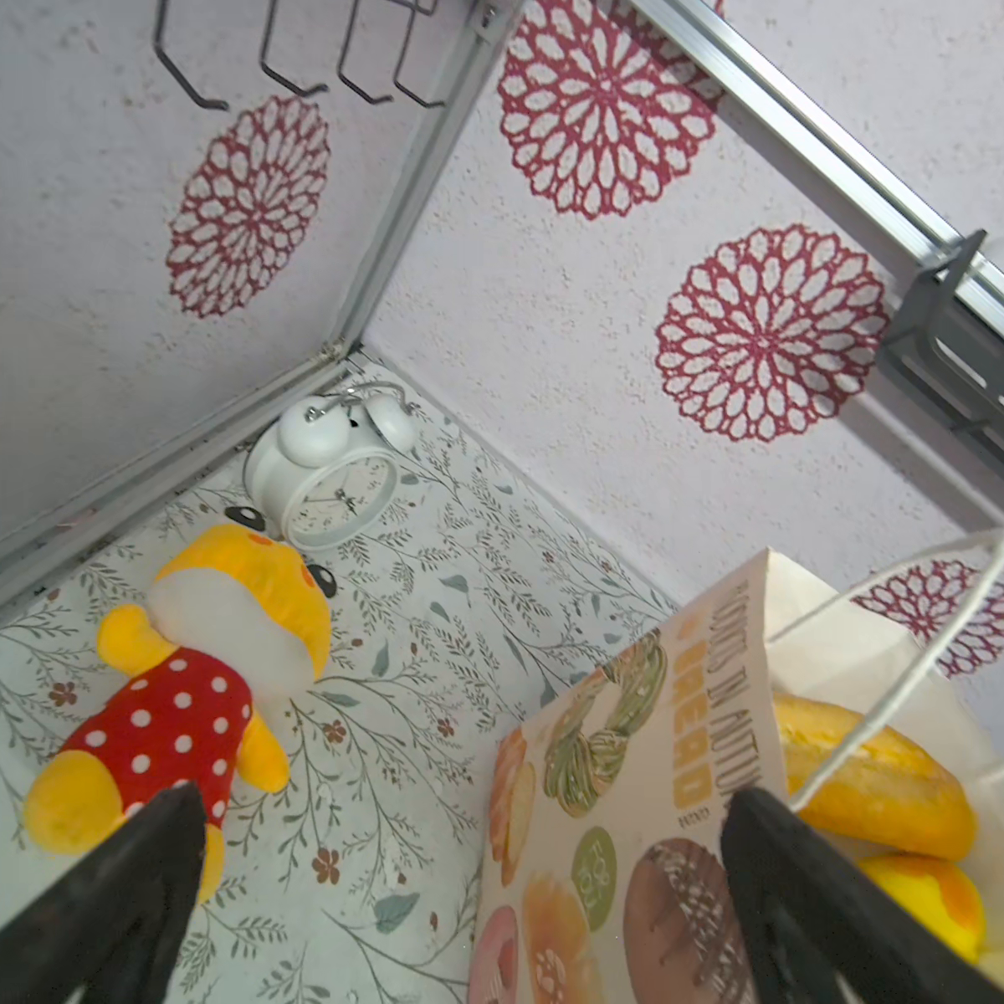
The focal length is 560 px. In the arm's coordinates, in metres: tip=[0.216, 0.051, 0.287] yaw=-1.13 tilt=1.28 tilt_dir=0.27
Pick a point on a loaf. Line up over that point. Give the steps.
Loaf: at (873, 783)
Where the gripper would land: (165, 996)
Gap right in the picture ≈ 0.248 m
Gap up in the picture ≈ 0.060 m
Picture right, in the arm's axes = (cos(yaw), sin(yaw)) = (cos(-1.13), sin(-1.13)) = (0.427, -0.904)
Picture up, in the arm's axes = (-sin(yaw), cos(yaw)) = (0.904, 0.427)
Move = gap right * picture right + gap up * picture up = 0.248 * (0.427, -0.904) + 0.060 * (0.904, 0.427) = (0.160, -0.199) m
Target = tip + move = (0.216, 0.051) + (0.160, -0.199) = (0.376, -0.148) m
Distance to move = sqrt(0.160^2 + (-0.199)^2) = 0.255 m
Lined up already (within 0.02 m)? 0.255 >= 0.02, so no
